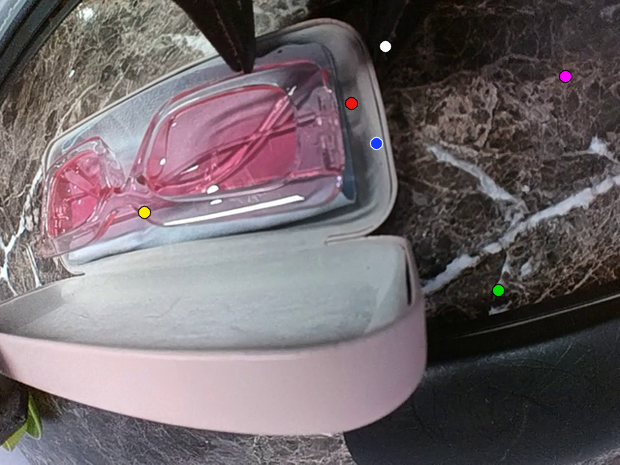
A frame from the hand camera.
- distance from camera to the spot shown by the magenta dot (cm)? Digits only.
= 8.4
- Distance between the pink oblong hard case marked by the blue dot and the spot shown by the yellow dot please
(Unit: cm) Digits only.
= 8.0
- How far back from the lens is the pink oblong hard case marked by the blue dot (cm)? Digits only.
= 9.1
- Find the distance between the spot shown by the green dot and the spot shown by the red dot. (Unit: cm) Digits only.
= 8.1
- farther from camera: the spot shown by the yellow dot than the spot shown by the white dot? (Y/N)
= Y.
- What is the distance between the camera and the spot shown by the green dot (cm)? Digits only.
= 10.5
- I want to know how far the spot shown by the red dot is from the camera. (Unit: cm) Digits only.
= 8.9
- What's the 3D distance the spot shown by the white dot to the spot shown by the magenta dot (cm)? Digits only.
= 6.8
